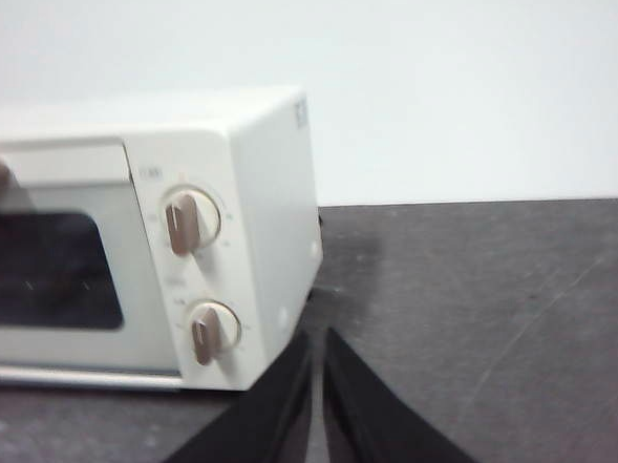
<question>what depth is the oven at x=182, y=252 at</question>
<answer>~11 in</answer>
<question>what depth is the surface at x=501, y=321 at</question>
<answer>~16 in</answer>
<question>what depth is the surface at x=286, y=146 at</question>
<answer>~14 in</answer>
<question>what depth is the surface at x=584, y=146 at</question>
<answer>~26 in</answer>
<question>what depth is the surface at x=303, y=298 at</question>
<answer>~16 in</answer>
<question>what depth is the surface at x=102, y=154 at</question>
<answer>~11 in</answer>
